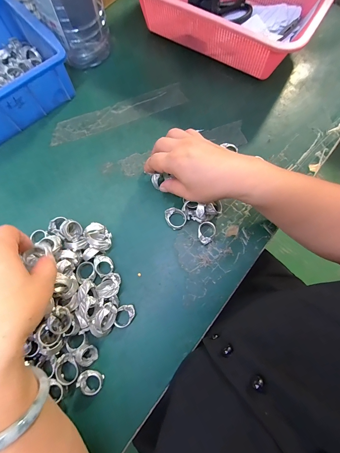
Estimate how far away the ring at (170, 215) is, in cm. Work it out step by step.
Endpoints: (174, 207), (174, 230)
Actual size ≈ 3.2 cm
Size in pixels = 230 - 207 = 23 px
Focal length ≈ 230 px
Distance = focal length · actual size / size in pixels = 230 · 3.2 / 23 = 32.0 cm
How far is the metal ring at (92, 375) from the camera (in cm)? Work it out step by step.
Endpoints: (76, 383), (103, 383)
Actual size ≈ 3.1 cm
Size in pixels = 103 - 76 = 27 px
Distance = focal length · actual size / size in pixels = 230 · 3.1 / 27 = 26.4 cm
